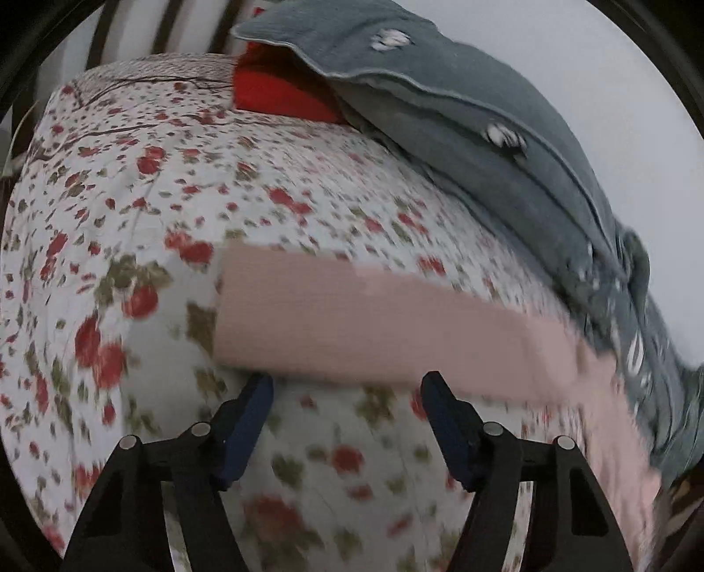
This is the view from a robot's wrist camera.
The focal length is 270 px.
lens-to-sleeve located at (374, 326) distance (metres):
0.149
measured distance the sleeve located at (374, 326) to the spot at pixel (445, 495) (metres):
0.100
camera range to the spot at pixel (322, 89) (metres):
0.384
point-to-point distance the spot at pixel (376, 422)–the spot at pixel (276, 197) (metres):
0.172
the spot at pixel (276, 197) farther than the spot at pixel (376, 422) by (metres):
0.078
